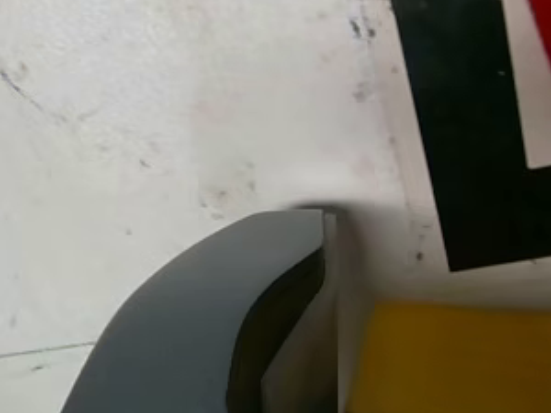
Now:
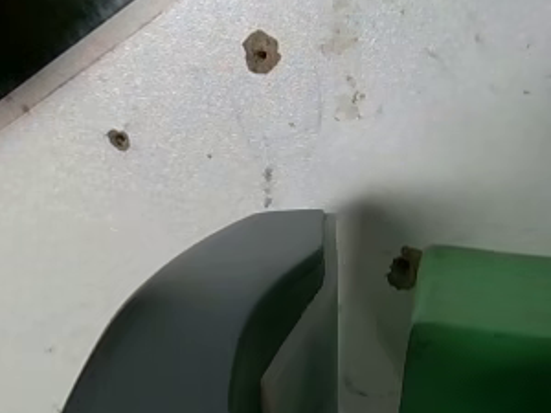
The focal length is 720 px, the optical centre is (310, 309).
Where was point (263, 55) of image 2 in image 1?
out of view
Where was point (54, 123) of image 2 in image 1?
out of view
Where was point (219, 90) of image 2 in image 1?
out of view
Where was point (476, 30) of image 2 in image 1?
out of view
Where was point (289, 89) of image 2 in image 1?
out of view
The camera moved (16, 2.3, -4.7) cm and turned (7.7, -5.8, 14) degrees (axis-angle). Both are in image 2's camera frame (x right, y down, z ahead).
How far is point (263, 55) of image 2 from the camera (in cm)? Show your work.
Same point in image 1: out of view, so can't triangulate
Depth ≈ 15.0 cm
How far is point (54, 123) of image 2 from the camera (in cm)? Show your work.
Same point in image 1: out of view, so can't triangulate
Depth ≈ 16.5 cm
